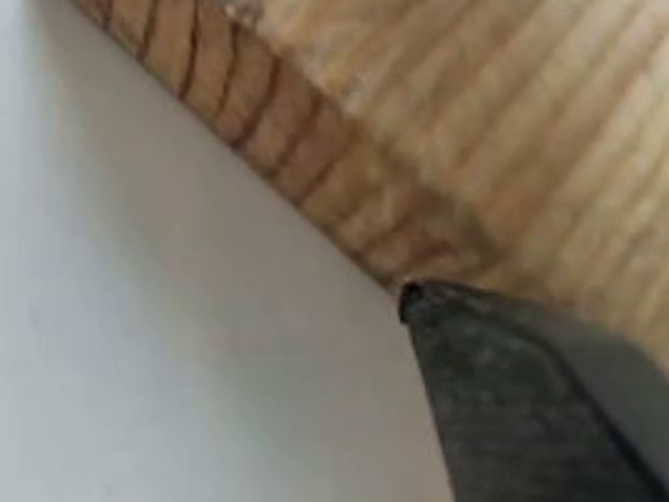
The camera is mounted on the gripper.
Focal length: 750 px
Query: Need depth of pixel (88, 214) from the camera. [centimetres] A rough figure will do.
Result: Roughly 10 centimetres.
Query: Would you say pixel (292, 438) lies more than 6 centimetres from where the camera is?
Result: yes
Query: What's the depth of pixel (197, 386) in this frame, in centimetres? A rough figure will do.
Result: Approximately 10 centimetres.
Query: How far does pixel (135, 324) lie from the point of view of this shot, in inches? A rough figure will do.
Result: I'd say 4 inches.
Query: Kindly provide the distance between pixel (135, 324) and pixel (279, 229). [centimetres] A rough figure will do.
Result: 3 centimetres or so.
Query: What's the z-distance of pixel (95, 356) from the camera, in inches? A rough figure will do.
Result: 4 inches or so.
